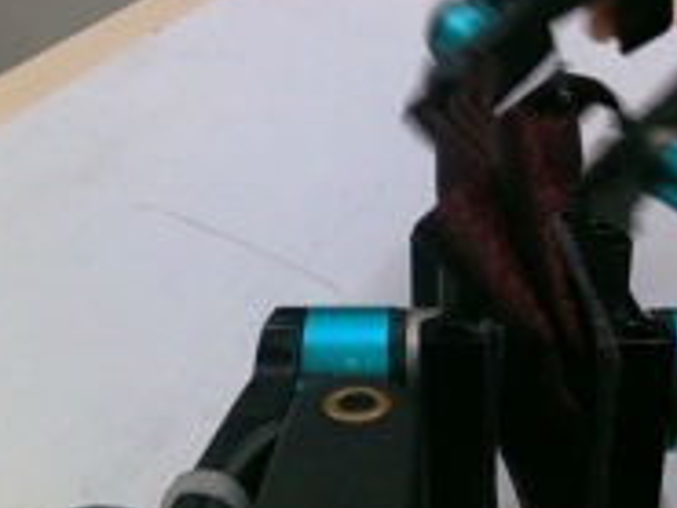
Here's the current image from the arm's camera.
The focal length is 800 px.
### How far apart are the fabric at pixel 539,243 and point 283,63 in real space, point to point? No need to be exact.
42 cm

